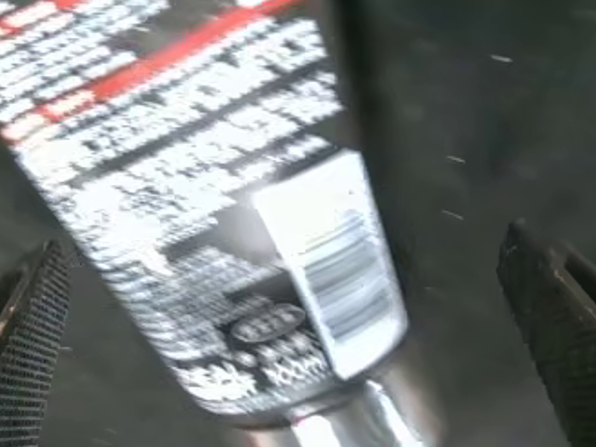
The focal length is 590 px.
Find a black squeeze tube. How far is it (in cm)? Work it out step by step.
Position in the image: (144, 55)
Edge pixels: (94, 265), (344, 75)
Size in the image = √((344 - 94)² + (265 - 75)²) = 314 px
Real size ≈ 5.7 cm
Depth = focal length × real size / size in the image = 590 × 5.7 / 314 = 10.7 cm
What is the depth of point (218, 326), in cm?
10.7
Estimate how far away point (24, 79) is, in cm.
10.2
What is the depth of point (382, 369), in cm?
11.0
